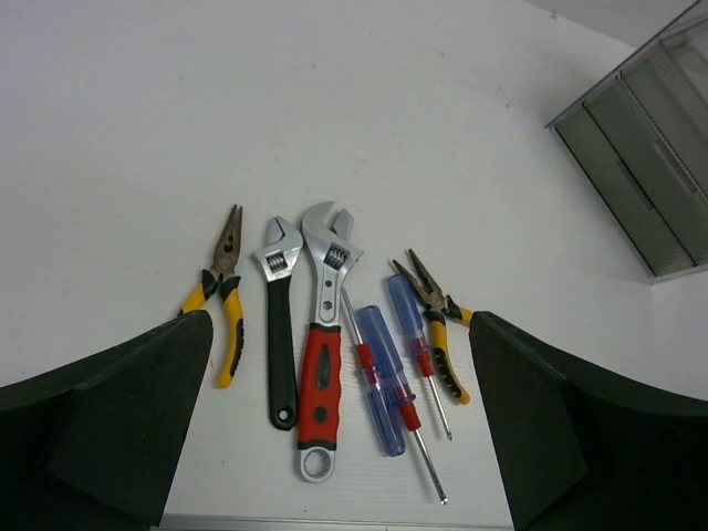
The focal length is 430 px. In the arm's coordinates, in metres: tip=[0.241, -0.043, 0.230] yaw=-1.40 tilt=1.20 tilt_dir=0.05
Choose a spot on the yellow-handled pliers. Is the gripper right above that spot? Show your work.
Yellow-handled pliers: at (219, 279)
Going straight down, the gripper lands at: (268, 369)
Offset right in the image: about -0.046 m
Offset up in the image: about 0.075 m
Image right, in the arm's axes = (cos(yaw), sin(yaw)) = (cos(-1.40), sin(-1.40)) = (0.170, -0.985)
Image up, in the arm's axes = (-sin(yaw), cos(yaw)) = (0.985, 0.170)
Move = offset right * image right + offset up * image up = -0.046 * (0.170, -0.985) + 0.075 * (0.985, 0.170) = (0.066, 0.058) m
Goal = tip + move = (0.241, -0.043) + (0.066, 0.058) = (0.307, 0.015) m
Distance to move = sqrt(0.066^2 + 0.058^2) = 0.088 m
Lined up (within 0.02 m)? 0.088 >= 0.02, so no
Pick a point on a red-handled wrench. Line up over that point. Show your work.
Red-handled wrench: at (333, 254)
Going straight down, the gripper lands at: (268, 369)
Offset right in the image: about 0.055 m
Offset up in the image: about 0.106 m
Image right, in the arm's axes = (cos(yaw), sin(yaw)) = (cos(-1.40), sin(-1.40)) = (0.170, -0.985)
Image up, in the arm's axes = (-sin(yaw), cos(yaw)) = (0.985, 0.170)
Move = offset right * image right + offset up * image up = 0.055 * (0.170, -0.985) + 0.106 * (0.985, 0.170) = (0.114, -0.036) m
Goal = tip + move = (0.241, -0.043) + (0.114, -0.036) = (0.355, -0.079) m
Distance to move = sqrt(0.114^2 + (-0.036)^2) = 0.120 m
Already lined up (within 0.02 m)? 0.120 >= 0.02, so no
